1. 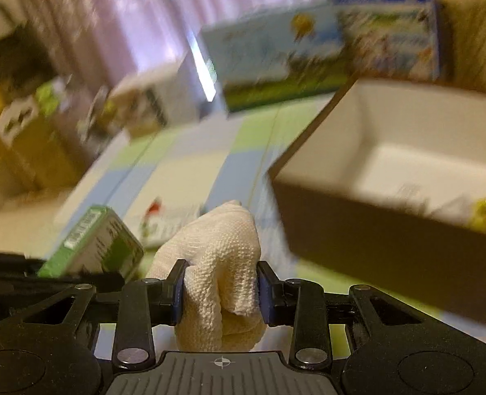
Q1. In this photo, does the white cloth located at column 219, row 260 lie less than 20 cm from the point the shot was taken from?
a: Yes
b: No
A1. a

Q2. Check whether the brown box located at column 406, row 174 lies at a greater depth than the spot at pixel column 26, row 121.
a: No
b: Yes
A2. a

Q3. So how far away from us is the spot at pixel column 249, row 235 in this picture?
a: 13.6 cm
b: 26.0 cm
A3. a

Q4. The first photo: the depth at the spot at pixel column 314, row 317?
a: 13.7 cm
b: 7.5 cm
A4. b

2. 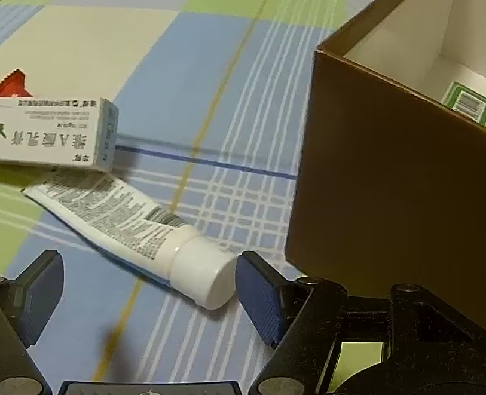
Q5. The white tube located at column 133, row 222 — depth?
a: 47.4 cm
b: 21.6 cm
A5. b

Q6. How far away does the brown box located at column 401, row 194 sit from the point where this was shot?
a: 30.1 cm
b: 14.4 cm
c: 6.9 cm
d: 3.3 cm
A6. b

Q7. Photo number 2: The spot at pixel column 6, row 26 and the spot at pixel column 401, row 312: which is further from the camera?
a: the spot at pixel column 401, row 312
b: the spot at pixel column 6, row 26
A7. b

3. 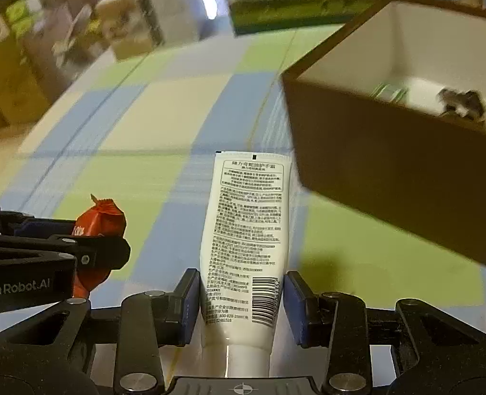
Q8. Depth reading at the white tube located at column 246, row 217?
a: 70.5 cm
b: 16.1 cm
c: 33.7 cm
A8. b

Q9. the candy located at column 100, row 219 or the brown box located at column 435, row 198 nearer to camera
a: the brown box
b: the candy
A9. b

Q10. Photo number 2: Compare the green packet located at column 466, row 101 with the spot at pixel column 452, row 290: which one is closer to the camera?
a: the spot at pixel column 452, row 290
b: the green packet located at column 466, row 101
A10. a

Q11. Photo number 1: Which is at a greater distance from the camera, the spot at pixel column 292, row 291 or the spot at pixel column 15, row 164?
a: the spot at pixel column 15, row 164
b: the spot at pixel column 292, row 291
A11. a

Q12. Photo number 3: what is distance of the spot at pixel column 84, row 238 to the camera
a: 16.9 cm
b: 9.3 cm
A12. a

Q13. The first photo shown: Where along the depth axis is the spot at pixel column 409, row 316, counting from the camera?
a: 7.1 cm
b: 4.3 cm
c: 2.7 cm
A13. a

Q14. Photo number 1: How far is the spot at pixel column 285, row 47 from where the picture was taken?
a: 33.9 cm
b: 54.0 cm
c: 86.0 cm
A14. b

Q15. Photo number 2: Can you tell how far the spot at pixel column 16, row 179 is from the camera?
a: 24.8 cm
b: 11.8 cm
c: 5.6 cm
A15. a

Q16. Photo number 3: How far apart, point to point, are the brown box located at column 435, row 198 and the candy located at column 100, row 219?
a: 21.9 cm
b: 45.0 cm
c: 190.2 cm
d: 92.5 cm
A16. a

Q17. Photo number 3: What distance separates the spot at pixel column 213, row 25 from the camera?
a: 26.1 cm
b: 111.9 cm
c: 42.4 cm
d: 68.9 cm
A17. d

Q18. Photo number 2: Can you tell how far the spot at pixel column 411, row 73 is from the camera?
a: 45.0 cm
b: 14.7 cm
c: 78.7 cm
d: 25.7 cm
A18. d

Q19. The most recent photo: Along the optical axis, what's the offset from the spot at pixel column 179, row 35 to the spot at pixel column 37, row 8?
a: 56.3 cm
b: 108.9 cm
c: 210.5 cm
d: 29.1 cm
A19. a

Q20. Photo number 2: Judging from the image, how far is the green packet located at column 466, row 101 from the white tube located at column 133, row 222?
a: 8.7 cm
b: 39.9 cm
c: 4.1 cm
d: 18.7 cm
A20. d

